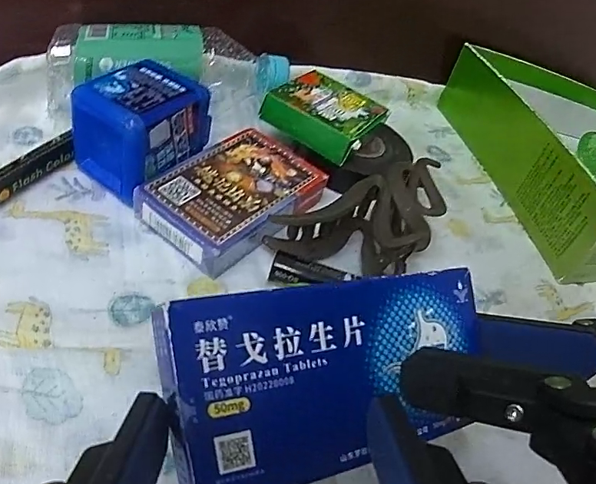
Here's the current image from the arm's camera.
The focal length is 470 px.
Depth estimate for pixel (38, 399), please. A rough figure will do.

0.15 meters

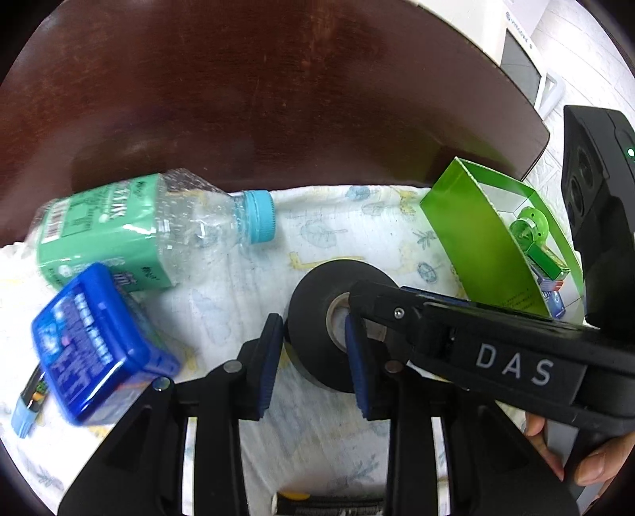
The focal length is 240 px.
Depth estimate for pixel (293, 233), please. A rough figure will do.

0.17 meters

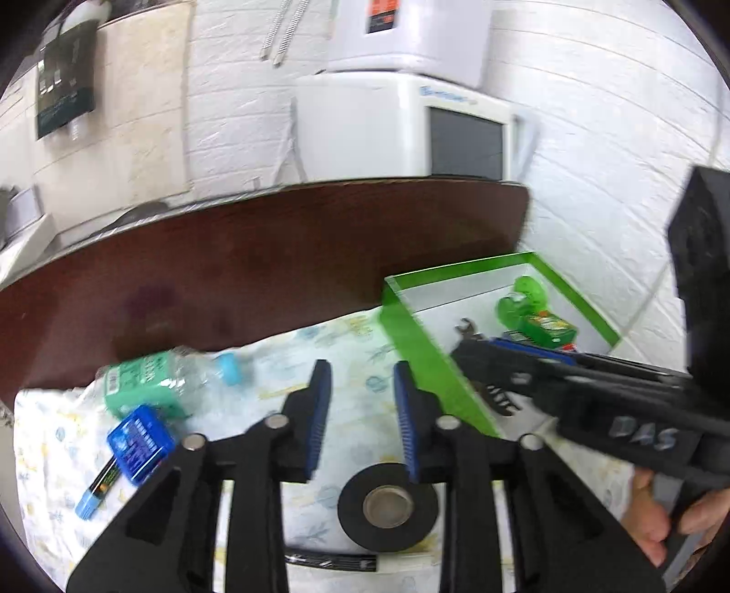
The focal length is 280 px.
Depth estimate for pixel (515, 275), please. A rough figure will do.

0.40 meters

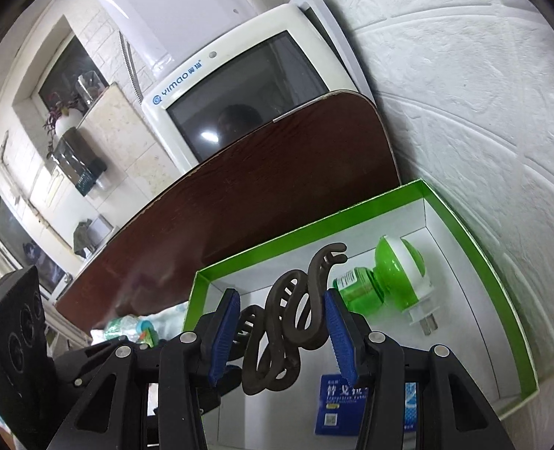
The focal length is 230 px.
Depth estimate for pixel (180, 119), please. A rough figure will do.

0.21 meters

